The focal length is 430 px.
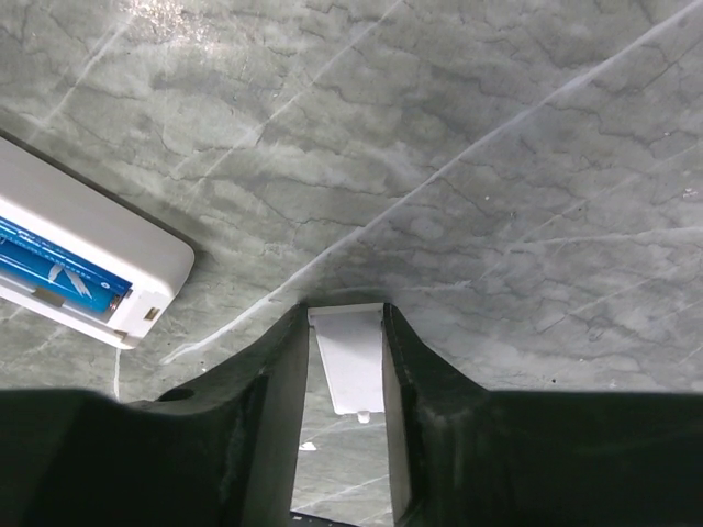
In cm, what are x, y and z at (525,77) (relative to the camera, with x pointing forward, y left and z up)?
(10.1, -3.9, 4.3)

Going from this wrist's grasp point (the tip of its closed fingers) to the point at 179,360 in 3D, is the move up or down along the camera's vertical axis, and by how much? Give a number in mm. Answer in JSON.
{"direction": "down", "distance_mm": 20}

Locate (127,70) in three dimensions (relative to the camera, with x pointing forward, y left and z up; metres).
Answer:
(0.101, 0.055, 0.045)

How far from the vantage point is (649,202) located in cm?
12.2

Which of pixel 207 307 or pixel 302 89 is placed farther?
pixel 207 307

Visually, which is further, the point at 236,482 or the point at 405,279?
the point at 405,279

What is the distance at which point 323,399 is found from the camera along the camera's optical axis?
0.597 ft

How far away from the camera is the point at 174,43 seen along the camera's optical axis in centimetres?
9.8

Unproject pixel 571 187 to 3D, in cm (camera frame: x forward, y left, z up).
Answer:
(11.9, -5.9, 2.0)

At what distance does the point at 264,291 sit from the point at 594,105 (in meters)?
0.11

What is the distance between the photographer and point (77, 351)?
16.5 centimetres

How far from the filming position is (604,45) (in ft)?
0.32

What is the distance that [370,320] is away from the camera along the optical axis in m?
0.15

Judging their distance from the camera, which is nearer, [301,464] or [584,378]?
[584,378]

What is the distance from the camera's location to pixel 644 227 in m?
0.13

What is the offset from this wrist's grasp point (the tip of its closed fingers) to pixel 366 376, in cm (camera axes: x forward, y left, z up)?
(2.0, -0.8, -2.7)

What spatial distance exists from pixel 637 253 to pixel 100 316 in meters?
0.16

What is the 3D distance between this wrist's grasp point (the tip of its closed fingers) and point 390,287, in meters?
0.02

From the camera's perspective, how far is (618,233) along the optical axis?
0.422ft

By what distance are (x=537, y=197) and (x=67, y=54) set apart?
124mm

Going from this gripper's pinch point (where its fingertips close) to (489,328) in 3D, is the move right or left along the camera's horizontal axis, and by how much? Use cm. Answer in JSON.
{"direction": "right", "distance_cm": 5.2}

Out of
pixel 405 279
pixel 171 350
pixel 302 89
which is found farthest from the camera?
pixel 171 350

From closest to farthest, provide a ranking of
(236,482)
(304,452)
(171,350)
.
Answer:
(236,482) → (171,350) → (304,452)

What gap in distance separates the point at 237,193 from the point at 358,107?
4.2 cm

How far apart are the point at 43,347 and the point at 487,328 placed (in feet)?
0.55

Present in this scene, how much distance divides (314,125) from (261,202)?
0.092ft

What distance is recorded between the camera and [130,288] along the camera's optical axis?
119mm
